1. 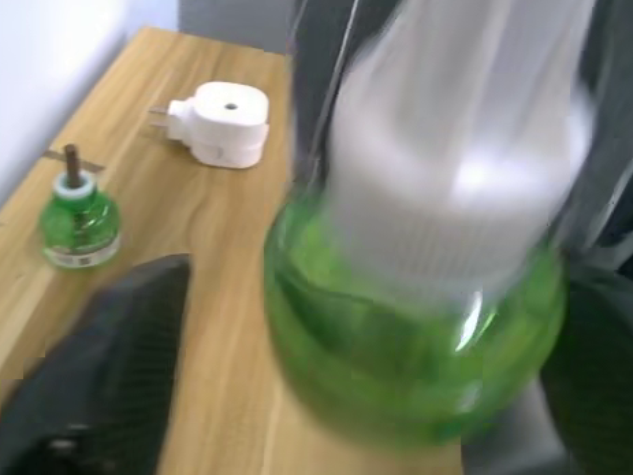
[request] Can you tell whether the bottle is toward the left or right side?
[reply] Left.
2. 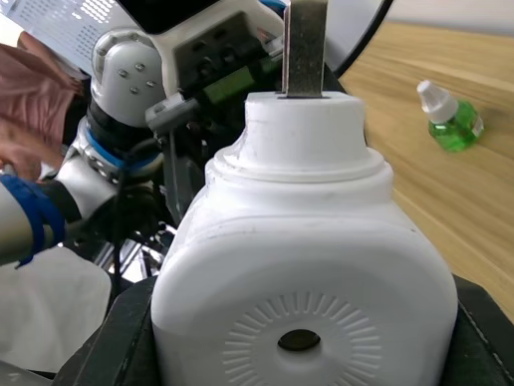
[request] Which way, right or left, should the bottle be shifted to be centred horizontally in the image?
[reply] Left.
